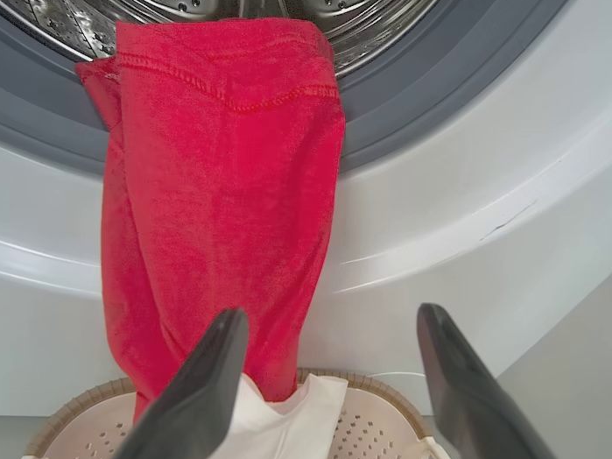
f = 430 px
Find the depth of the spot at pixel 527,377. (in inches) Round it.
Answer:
Around 20 inches
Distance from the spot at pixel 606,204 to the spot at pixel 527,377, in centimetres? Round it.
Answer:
Around 38 centimetres
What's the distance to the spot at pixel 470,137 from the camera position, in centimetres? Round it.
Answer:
Around 21 centimetres
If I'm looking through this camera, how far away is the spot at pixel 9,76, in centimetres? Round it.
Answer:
Around 21 centimetres
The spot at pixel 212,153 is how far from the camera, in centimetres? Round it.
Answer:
Around 19 centimetres
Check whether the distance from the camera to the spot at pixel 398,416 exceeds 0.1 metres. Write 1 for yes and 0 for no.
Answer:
1
